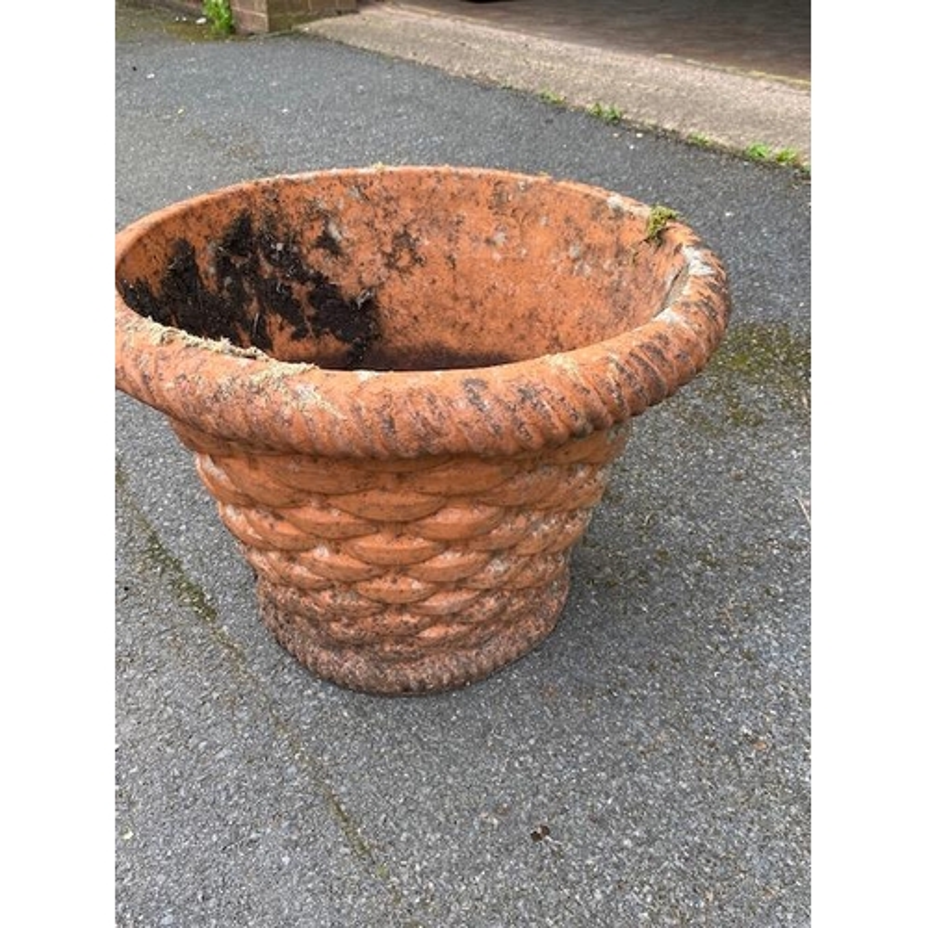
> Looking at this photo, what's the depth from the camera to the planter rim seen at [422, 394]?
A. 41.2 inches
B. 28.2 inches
A
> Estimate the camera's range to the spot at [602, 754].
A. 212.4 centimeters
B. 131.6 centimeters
B
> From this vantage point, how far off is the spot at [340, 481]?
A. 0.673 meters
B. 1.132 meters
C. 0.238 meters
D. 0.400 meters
B
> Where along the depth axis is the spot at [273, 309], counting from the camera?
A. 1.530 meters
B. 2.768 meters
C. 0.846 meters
A
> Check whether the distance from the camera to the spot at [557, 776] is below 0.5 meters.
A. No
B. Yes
A
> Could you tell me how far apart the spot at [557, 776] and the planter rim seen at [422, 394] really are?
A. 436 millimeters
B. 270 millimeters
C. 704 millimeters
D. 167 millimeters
A
